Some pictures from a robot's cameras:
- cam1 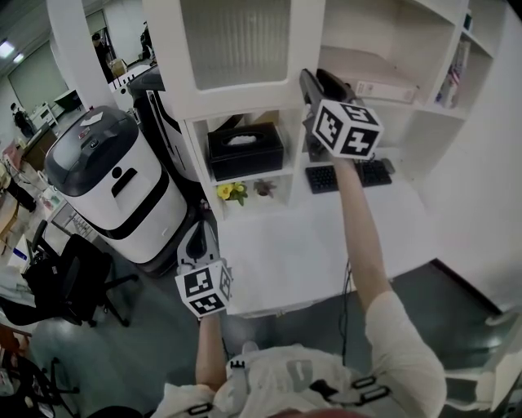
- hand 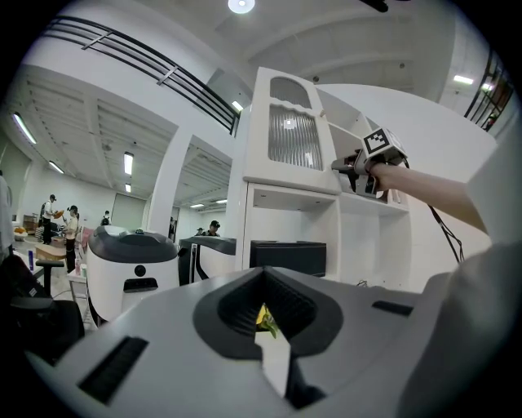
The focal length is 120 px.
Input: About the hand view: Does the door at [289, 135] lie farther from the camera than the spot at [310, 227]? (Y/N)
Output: N
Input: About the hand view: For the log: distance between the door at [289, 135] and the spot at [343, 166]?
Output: around 7.2 inches
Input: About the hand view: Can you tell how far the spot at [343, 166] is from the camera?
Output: around 11.3 inches
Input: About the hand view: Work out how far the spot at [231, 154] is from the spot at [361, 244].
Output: around 82.4 inches
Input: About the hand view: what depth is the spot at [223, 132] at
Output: around 71.1 inches
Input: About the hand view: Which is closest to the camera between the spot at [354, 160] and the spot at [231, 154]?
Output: the spot at [354, 160]
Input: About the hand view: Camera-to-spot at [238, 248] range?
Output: around 10.4 inches
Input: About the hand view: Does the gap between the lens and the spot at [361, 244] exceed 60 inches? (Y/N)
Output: N
